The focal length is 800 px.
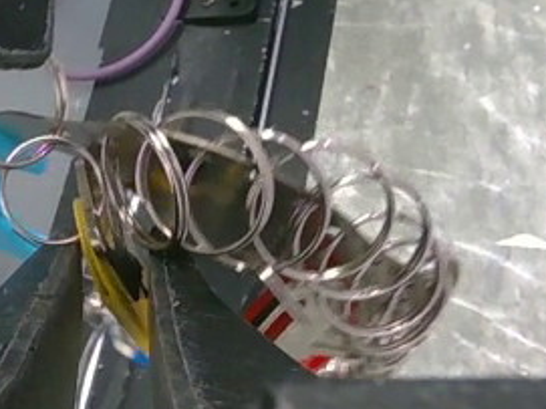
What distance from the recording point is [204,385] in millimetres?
79

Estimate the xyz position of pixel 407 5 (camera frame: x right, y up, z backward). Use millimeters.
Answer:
(83, 125, -506)

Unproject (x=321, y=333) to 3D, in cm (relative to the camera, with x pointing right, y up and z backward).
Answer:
(0.9, -2.6, -16.8)

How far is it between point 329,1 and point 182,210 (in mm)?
412

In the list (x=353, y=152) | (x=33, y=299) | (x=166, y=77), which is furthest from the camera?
(x=166, y=77)

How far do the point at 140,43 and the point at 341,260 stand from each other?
408mm

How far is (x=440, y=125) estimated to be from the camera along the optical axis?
0.462m

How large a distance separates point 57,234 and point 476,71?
26.7 cm

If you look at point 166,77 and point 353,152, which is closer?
point 353,152

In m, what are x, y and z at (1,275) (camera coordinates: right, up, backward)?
(-0.171, -0.045, -0.484)

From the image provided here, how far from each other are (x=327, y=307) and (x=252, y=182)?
0.032m

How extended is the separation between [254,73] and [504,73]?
0.484 ft

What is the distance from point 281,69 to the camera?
51.2 cm

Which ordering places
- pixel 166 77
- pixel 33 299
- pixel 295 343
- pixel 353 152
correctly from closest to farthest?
1. pixel 33 299
2. pixel 295 343
3. pixel 353 152
4. pixel 166 77

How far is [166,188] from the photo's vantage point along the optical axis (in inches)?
5.73

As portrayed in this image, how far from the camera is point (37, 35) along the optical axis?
0.120 metres

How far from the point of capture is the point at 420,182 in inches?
17.70

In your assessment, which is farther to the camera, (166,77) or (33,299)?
(166,77)

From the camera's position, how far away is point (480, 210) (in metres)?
0.434

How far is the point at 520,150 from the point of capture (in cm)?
44.4

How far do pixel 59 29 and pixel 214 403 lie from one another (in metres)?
0.542

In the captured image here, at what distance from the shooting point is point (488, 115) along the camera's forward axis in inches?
18.03
